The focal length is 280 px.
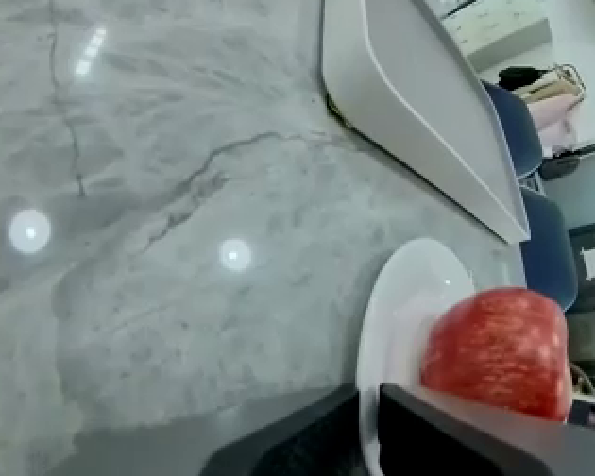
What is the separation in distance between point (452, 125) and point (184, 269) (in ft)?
0.93

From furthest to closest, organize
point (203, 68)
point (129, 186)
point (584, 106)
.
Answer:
point (584, 106)
point (203, 68)
point (129, 186)

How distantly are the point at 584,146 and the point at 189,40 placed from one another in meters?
3.60

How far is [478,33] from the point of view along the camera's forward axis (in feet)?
8.87

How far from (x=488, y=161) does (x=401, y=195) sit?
25.7 centimetres

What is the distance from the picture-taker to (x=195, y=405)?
74 millimetres

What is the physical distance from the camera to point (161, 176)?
8.1 centimetres

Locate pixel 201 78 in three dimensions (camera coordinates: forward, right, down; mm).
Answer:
(95, -35, -55)

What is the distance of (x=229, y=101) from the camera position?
0.10 meters

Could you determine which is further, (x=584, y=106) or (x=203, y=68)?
(x=584, y=106)

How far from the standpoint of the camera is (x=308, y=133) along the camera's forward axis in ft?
0.40

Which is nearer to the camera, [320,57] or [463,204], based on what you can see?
[320,57]

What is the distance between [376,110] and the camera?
5.14 inches

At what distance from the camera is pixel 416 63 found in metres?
0.23

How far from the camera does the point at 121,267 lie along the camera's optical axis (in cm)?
6.9

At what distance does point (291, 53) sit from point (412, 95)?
0.414 feet

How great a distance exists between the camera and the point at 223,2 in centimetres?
10.7

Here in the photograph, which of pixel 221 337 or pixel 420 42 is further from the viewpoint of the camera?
pixel 420 42

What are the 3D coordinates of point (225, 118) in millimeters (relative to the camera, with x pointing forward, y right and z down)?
(98, -26, -42)

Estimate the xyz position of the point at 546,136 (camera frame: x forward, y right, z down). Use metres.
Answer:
(2.252, 2.608, -1.154)

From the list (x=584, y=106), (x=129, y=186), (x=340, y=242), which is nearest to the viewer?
(x=129, y=186)

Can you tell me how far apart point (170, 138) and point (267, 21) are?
85 millimetres

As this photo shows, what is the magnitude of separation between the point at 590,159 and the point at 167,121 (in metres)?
4.02
